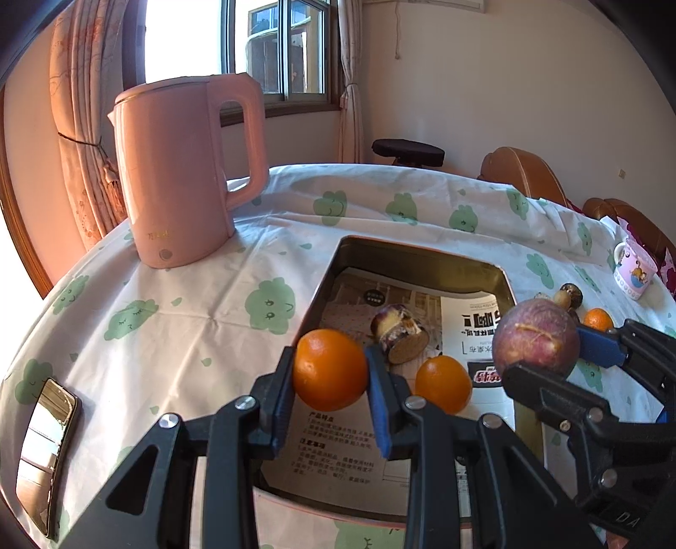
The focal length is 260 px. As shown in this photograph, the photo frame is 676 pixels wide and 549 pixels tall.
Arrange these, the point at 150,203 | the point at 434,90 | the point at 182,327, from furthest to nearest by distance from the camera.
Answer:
1. the point at 434,90
2. the point at 150,203
3. the point at 182,327

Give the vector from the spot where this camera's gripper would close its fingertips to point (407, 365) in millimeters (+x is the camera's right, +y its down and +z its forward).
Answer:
(55, 20, 43)

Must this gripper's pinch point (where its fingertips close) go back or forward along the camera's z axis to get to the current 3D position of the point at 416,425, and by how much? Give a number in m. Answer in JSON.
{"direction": "back", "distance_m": 0.059}

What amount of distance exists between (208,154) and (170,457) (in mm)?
278

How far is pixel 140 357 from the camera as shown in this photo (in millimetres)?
168

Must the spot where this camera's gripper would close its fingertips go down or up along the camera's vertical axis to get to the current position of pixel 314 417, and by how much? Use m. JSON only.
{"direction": "down", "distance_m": 0.044}

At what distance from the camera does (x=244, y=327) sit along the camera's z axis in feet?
0.651

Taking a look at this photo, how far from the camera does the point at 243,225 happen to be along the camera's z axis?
0.333 m

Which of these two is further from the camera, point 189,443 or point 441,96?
point 441,96

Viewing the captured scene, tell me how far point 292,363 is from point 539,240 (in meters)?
0.412

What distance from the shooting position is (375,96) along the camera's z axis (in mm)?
1904

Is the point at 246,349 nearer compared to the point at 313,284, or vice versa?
the point at 246,349

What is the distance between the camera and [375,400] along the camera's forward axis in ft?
0.284

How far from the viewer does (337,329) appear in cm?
19.9

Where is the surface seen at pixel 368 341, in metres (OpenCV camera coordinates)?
(0.028, 0.040, 0.191)

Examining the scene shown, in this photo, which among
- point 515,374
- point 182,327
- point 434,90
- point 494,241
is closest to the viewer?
point 515,374

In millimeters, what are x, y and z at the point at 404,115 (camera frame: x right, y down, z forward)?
(686, -1611, 1925)

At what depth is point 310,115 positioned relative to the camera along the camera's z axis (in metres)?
1.555

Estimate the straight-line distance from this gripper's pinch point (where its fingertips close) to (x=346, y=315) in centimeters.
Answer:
8.1

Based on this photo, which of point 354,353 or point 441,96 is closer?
point 354,353

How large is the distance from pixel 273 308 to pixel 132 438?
15.9cm

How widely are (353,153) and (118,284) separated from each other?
2.221m

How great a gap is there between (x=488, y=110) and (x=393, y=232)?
236.0cm

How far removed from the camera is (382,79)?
1768 mm

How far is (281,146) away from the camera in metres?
1.414

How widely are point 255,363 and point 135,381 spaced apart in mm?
104

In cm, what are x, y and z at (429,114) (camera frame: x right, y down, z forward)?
(89.5, -158.7, 182.6)
